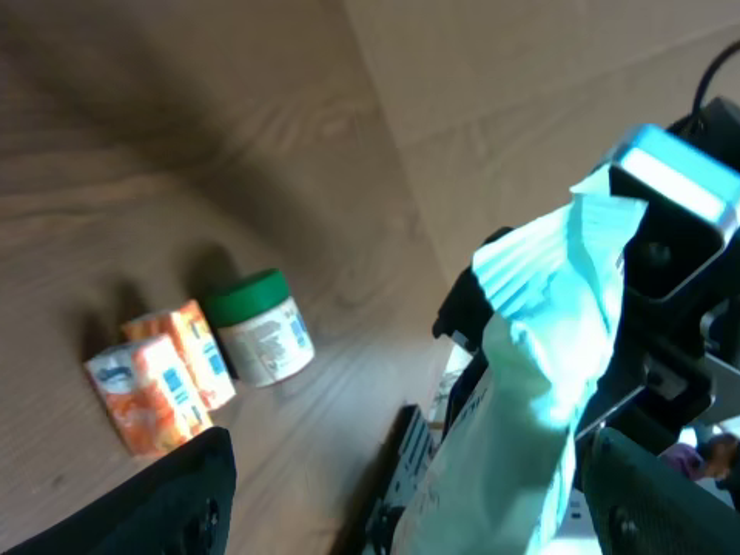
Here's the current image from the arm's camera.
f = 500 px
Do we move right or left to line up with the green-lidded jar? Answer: Left
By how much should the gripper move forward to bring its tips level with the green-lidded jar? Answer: 27 cm
